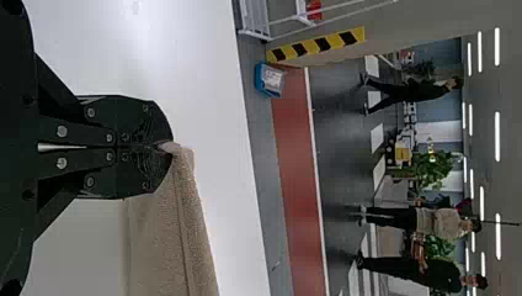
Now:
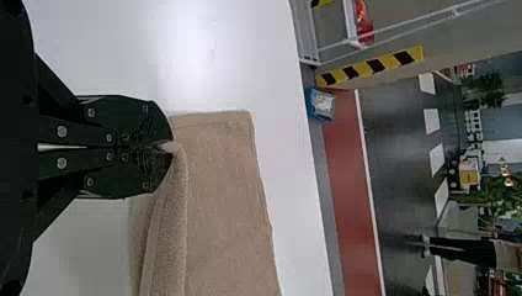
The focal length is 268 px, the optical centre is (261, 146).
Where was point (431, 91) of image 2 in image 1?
[375, 74]
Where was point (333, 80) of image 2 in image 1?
[282, 56]
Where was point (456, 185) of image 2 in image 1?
[391, 161]
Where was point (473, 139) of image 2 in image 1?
[408, 121]
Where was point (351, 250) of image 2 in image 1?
[296, 220]
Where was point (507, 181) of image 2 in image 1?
[431, 158]
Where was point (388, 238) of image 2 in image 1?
[330, 209]
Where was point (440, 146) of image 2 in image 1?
[380, 126]
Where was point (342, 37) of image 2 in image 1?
[292, 13]
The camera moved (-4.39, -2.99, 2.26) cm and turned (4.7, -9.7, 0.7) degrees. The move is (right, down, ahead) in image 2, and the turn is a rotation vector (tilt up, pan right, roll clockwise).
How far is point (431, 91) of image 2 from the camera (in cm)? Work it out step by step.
In image 1: (375, 74)
Lens distortion: small
Without the rotation = (375, 74) rotated by (-4.7, 9.7, -0.7) degrees = (429, 90)
Parallax in x = 429 - 431 = -2 px, too small to triangulate
Depth by eye ~ 666.8 cm
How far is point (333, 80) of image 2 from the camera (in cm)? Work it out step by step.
In image 1: (282, 56)
Lens distortion: small
Without the rotation = (282, 56) rotated by (-4.7, 9.7, -0.7) degrees = (327, 77)
Parallax in x = 327 - 333 = -6 px, too small to triangulate
Depth by eye ~ 218.0 cm
